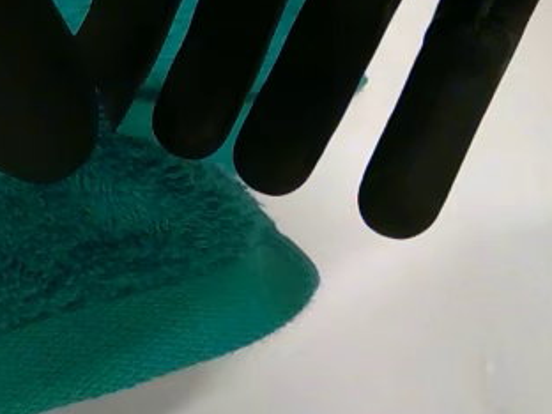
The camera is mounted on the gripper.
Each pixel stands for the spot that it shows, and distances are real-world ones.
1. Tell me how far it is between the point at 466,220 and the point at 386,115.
6.4 centimeters
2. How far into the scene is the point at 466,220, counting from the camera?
35.4 centimeters
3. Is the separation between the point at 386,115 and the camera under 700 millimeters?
yes
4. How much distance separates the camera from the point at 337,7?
13.1 centimeters
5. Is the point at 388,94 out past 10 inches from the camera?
yes
